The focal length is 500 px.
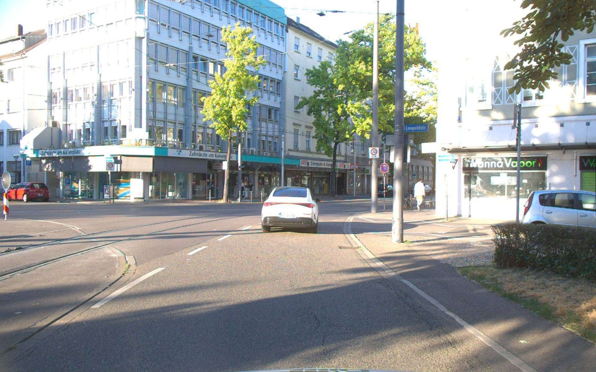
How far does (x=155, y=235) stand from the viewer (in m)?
14.6

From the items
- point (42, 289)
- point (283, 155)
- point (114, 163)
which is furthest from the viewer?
point (283, 155)

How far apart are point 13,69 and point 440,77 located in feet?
137

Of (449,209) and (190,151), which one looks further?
(190,151)

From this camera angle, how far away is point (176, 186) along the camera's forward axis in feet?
138

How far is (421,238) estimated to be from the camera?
1560 cm

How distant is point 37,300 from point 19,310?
18.3 inches

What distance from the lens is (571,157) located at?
75.0 ft

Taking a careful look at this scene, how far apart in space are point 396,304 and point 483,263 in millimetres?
4178

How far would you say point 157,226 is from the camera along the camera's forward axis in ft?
57.7

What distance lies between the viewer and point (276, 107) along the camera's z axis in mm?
54478

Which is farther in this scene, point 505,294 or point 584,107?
point 584,107

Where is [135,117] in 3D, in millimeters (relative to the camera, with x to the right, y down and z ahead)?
(-12995, -4823, 38832)

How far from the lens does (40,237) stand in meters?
13.3

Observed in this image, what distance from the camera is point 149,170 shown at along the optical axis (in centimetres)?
3707

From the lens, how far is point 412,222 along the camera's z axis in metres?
22.7

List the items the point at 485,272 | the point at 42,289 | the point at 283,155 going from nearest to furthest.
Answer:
the point at 42,289
the point at 485,272
the point at 283,155

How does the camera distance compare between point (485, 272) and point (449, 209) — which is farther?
point (449, 209)

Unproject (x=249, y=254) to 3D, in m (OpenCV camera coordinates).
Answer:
(-1.19, 1.53, 11.30)

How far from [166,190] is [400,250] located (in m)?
31.9

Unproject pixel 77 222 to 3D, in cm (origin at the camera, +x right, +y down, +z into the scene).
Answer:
(-837, 140, 1863)

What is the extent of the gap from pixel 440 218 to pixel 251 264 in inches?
658

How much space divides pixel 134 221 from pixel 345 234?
27.7 ft
